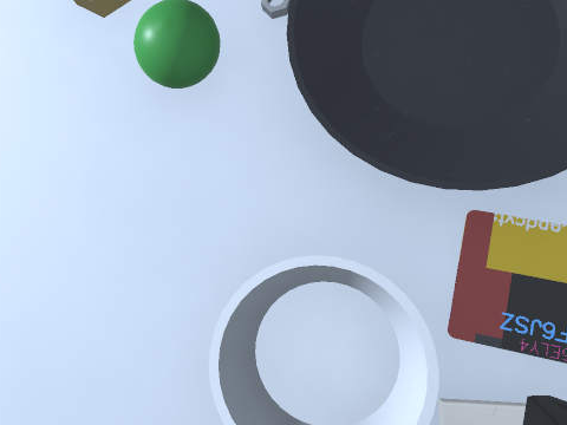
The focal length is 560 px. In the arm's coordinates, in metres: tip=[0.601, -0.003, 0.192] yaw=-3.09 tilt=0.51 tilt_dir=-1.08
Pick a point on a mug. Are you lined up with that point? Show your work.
Mug: pixel (323, 350)
Going straight down, the gripper lands at: (302, 363)
Gap right in the image ≈ 0.008 m
Gap up in the image ≈ 0.006 m
Image right, in the arm's axes = (cos(yaw), sin(yaw)) = (cos(-3.09), sin(-3.09)) = (-0.999, -0.052)
Image up, in the arm's axes = (-sin(yaw), cos(yaw)) = (0.052, -0.999)
Move = gap right · image right + gap up · image up = 0.008 · (-0.999, -0.052) + 0.006 · (0.052, -0.999) = (-0.008, -0.006) m
Target = tip + move = (0.601, -0.003) + (-0.008, -0.006) = (0.593, -0.009) m
Distance to move = √((-0.008)² + (-0.006)²) = 0.010 m
Lined up (within 0.02 m)? 0.010 < 0.02, so yes
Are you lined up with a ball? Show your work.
Ball: pixel (176, 43)
Going straight down, the gripper lands at: (302, 363)
Gap right in the image ≈ -0.045 m
Gap up in the image ≈ 0.136 m
Image right, in the arm's axes = (cos(yaw), sin(yaw)) = (cos(-3.09), sin(-3.09)) = (-0.999, -0.052)
Image up, in the arm's axes = (-sin(yaw), cos(yaw)) = (0.052, -0.999)
Move = gap right · image right + gap up · image up = -0.045 · (-0.999, -0.052) + 0.136 · (0.052, -0.999) = (0.052, -0.134) m
Target = tip + move = (0.601, -0.003) + (0.052, -0.134) = (0.653, -0.137) m
Distance to move = √(0.052² + (-0.134)²) = 0.144 m
Lined up (within 0.02 m)? 0.144 ≥ 0.02, so no
